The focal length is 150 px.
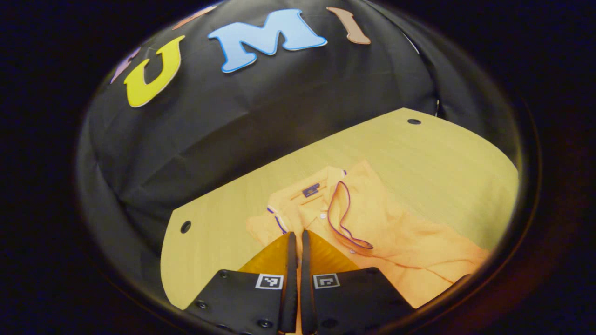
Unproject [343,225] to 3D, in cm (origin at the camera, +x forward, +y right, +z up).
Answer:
(20.3, 6.8, -9.4)

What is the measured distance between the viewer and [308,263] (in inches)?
3.21

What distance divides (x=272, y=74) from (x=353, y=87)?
30.2 centimetres

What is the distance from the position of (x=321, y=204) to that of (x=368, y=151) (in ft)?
0.733

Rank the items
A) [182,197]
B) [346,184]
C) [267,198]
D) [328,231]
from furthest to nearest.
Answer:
[182,197], [267,198], [346,184], [328,231]

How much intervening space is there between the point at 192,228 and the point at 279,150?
419 millimetres

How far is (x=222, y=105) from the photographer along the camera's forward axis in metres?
0.388

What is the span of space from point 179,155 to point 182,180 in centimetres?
11.6

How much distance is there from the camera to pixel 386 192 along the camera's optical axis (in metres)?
0.232

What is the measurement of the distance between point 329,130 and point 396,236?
1.493 ft

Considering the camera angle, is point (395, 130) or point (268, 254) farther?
point (395, 130)

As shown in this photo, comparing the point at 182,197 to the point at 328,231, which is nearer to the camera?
the point at 328,231

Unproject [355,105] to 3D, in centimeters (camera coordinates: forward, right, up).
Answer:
(49.3, 22.4, 28.6)

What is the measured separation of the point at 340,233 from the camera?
18.8 cm

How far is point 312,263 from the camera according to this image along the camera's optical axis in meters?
0.082

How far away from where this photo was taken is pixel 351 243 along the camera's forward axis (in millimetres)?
170

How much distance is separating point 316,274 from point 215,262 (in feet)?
0.940

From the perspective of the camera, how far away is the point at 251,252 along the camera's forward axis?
0.759ft

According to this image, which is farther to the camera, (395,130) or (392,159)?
(395,130)

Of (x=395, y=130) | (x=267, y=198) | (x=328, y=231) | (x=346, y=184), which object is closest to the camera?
(x=328, y=231)

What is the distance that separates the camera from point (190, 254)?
0.252m

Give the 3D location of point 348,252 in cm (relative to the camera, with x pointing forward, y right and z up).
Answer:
(16.2, 6.7, -12.3)

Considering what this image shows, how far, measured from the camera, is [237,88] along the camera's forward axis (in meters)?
0.371
